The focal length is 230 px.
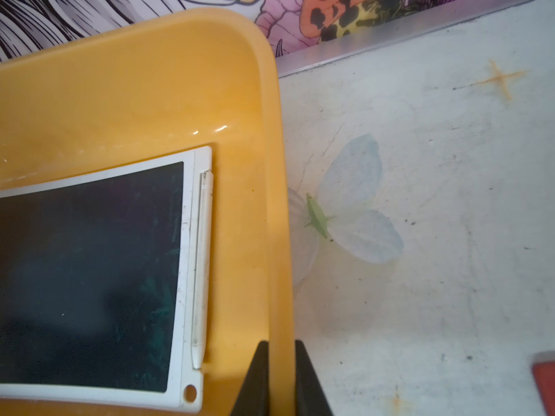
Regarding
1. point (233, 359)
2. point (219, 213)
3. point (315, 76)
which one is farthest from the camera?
point (315, 76)

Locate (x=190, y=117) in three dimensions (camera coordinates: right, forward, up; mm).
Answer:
(-63, 172, 61)

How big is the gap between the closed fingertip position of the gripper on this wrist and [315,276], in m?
0.058

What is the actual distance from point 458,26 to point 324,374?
0.797ft

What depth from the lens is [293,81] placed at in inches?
7.62

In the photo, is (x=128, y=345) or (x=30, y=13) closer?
(x=128, y=345)

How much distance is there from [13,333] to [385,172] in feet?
0.913

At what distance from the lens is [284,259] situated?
0.254 ft

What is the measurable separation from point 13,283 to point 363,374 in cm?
25.3

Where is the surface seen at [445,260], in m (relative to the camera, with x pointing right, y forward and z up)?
(0.097, 0.132, -0.028)

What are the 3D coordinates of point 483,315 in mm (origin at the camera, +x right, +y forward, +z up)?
(109, 120, -53)

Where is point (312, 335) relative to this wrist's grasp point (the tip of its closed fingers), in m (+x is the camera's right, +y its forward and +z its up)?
(0.019, 0.043, -0.016)

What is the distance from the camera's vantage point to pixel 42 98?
6.28 inches

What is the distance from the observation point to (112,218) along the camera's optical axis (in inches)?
6.95

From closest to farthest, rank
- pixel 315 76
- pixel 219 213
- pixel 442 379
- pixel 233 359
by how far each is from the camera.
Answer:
pixel 442 379
pixel 233 359
pixel 219 213
pixel 315 76

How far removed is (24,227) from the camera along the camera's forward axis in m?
0.190

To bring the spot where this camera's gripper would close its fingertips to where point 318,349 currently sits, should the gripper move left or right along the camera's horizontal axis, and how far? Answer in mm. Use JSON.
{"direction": "right", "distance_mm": 22}

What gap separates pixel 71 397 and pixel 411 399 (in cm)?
20.2

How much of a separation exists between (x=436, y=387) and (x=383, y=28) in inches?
9.54

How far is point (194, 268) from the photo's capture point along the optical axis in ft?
0.507

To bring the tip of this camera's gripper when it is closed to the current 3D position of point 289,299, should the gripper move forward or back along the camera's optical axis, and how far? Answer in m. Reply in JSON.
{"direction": "back", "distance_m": 0.019}

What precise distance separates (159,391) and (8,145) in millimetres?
209

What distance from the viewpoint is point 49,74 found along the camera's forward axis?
146mm

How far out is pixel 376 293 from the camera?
0.135m

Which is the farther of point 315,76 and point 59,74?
point 315,76

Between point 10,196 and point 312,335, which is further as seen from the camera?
point 10,196

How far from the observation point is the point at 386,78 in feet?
0.575
